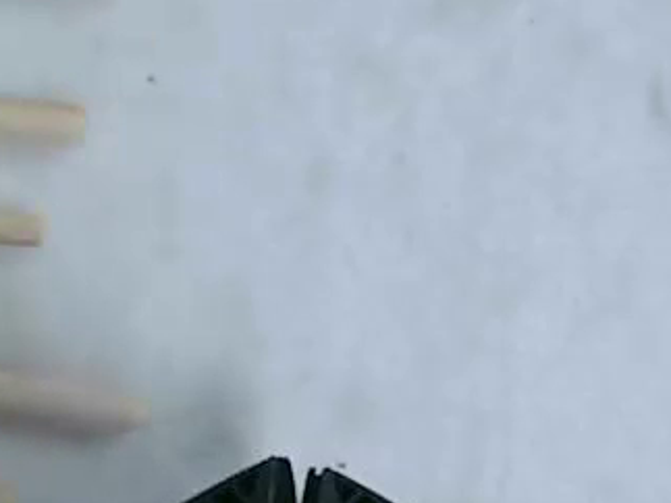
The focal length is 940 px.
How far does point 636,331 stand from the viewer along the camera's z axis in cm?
16.5

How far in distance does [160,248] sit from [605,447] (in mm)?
83

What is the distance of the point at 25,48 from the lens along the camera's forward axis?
13.5cm

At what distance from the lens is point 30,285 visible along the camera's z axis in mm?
133

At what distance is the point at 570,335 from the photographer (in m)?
0.161

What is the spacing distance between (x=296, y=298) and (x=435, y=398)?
1.11 inches

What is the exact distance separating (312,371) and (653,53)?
85 mm

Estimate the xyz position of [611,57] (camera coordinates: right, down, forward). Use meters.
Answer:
(0.048, -0.034, 0.169)

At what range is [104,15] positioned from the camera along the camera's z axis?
5.50 inches

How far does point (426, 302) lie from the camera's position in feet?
0.500

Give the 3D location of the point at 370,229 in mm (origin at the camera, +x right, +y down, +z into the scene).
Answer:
(6, -3, 151)

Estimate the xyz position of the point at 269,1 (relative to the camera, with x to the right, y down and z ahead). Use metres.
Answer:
(-0.010, -0.039, 0.149)

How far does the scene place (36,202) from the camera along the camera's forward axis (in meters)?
0.134

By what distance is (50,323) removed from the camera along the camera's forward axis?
13.3cm

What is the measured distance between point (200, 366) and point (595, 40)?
0.089 m

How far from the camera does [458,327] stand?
0.505 feet

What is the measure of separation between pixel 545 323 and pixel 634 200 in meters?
0.028

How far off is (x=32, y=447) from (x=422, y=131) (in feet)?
0.256
